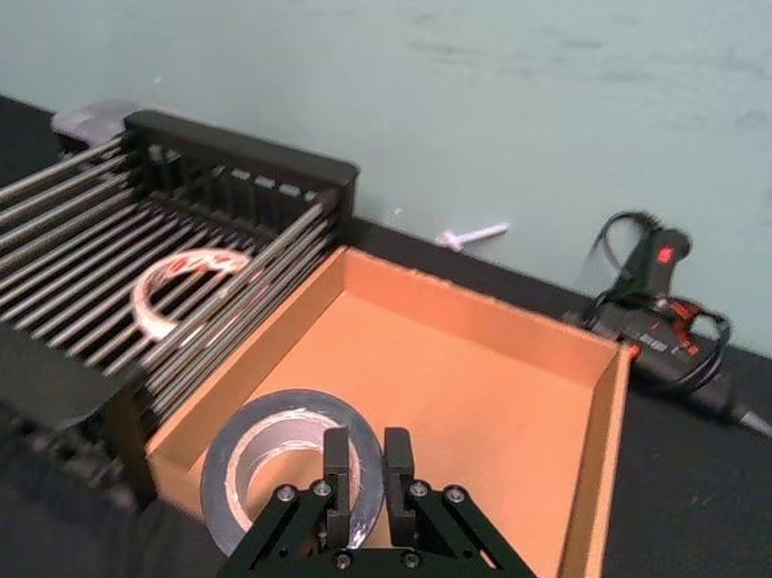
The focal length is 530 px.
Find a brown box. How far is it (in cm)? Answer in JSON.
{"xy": [506, 395], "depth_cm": 33.5}
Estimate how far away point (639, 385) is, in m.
0.339
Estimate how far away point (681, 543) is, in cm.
26.4
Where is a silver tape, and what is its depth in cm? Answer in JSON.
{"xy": [289, 419], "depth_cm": 19.1}
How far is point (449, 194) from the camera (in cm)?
44.8
